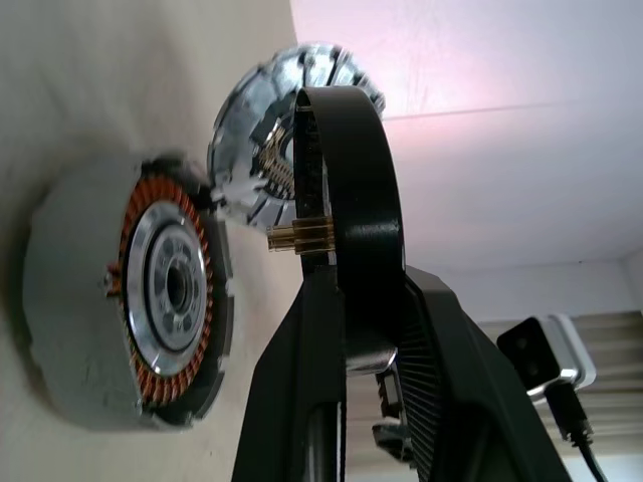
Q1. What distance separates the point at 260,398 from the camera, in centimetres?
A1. It's 6.3cm away.

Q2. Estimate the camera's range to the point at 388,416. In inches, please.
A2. I'd say 10.0in.

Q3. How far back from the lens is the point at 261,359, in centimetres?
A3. I'd say 6.8cm.

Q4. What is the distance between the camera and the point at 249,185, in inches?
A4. Depth: 6.3in.

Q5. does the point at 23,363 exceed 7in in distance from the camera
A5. no

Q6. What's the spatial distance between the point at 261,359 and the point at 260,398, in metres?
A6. Around 0.007m, point to point.

